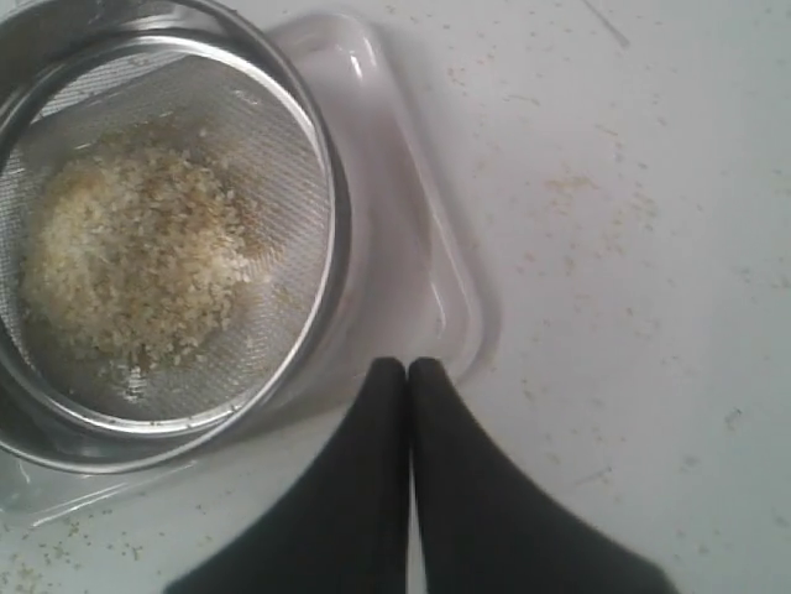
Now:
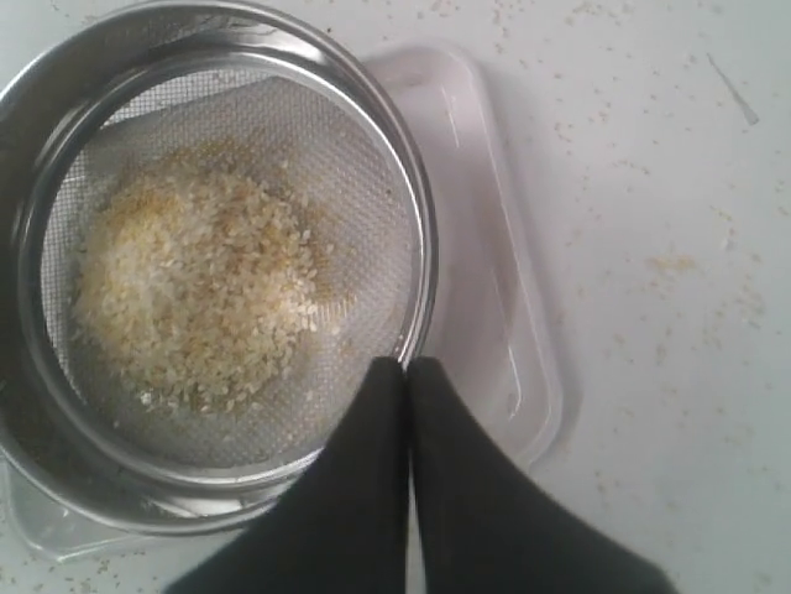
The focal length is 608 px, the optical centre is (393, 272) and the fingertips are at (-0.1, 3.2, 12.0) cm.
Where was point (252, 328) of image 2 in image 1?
[188, 285]
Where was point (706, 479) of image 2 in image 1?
[623, 374]
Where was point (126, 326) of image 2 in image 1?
[68, 294]
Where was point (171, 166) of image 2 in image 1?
[98, 147]
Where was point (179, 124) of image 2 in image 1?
[104, 110]
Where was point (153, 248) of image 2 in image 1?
[84, 217]
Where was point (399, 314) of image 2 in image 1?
[325, 257]
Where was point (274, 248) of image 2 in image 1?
[201, 209]
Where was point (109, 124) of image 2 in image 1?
[39, 118]
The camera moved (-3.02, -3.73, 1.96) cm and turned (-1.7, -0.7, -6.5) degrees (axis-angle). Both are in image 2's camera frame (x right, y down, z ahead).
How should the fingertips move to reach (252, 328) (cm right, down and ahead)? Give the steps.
Same point in image 1: (188, 285)
Lens distortion: small
Corrected for the turn = (188, 285) rotated by (1.7, 0.7, 6.5) degrees = (197, 244)
Disparity in y = 244 - 328 = -84 px
Pixels from centre = 244 - 272 = -28 px
Depth = (focal length * move down - pixels from centre * move ahead) / disparity = (608 * (-3.73) - (-28) * 1.96) / (-84) = (-2267.84 - (-54.88)) / (-84) = -2212.96 / (-84) = 26.3 cm
Right of the camera = (x - centre x) * depth / focal length = (252 - 393) * 26.3 / 608 = -6.1 cm
Down from the camera = (y - centre y) * depth / focal length = (328 - 272) * 26.3 / 608 = 2.4 cm
From the fingertips = (right, down, depth) - fingertips = (-6.1, 2.4, 26.3) - (-0.1, 3.2, 12.0) = (-6.0, -0.8, 14.3) cm
Would the fingertips close on that exact spot? no
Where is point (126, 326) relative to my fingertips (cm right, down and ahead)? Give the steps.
Same point in image 1: (68, 294)
Lens distortion: small
Corrected for the turn = (68, 294) rotated by (1.7, 0.7, 6.5) degrees = (78, 240)
Disparity in y = 240 - 326 = -86 px
Pixels from centre = 240 - 272 = -32 px
Depth = (focal length * move down - pixels from centre * move ahead) / disparity = (608 * (-3.73) - (-32) * 1.96) / (-86) = (-2267.84 - (-62.72)) / (-86) = -2205.12 / (-86) = 25.6 cm
Right of the camera = (x - centre x) * depth / focal length = (126 - 393) * 25.6 / 608 = -11.2 cm
Down from the camera = (y - centre y) * depth / focal length = (326 - 272) * 25.6 / 608 = 2.3 cm
From the fingertips = (right, down, depth) - fingertips = (-11.2, 2.3, 25.6) - (-0.1, 3.2, 12.0) = (-11.1, -0.9, 13.6) cm
Would the fingertips close on that exact spot? no
